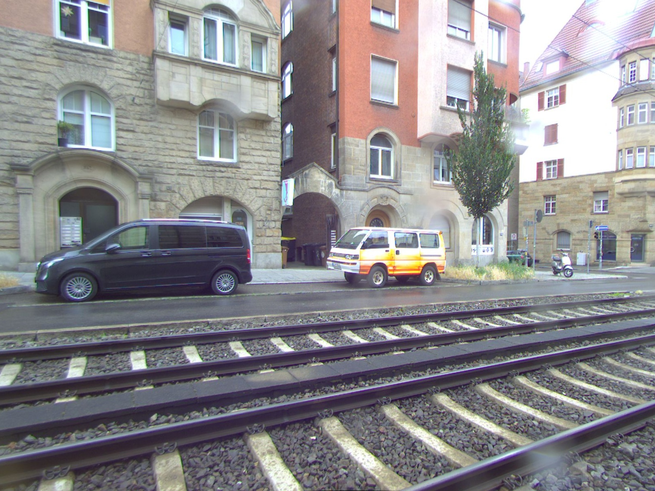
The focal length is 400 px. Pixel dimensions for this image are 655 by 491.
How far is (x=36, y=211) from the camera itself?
42.5 feet

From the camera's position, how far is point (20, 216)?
12.6m

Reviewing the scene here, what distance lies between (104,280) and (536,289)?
12.3 meters

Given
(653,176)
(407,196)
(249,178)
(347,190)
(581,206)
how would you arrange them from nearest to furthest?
1. (249,178)
2. (347,190)
3. (407,196)
4. (653,176)
5. (581,206)

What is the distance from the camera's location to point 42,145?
42.7ft

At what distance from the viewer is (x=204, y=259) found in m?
10.6

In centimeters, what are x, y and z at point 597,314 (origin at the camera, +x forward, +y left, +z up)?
(849, -594, -146)

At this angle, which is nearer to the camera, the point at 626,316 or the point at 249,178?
the point at 626,316

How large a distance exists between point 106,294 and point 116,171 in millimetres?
5348

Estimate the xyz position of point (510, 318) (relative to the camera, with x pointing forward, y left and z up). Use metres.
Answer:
(8.36, -3.91, -1.51)

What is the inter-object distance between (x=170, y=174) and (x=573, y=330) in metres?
13.2

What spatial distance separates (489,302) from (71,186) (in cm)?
1339

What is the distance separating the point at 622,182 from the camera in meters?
30.9

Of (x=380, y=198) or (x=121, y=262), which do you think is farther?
(x=380, y=198)

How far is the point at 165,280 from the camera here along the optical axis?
33.7ft

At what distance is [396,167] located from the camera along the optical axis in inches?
756

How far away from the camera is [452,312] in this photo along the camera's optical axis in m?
8.44

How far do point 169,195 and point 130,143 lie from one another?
6.56ft

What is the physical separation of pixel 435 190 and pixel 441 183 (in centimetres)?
51

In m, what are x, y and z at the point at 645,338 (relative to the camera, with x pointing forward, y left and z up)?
(6.52, -5.43, -1.53)

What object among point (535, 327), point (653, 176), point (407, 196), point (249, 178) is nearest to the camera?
point (535, 327)

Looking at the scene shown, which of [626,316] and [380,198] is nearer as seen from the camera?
[626,316]

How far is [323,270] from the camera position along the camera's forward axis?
16.0 m
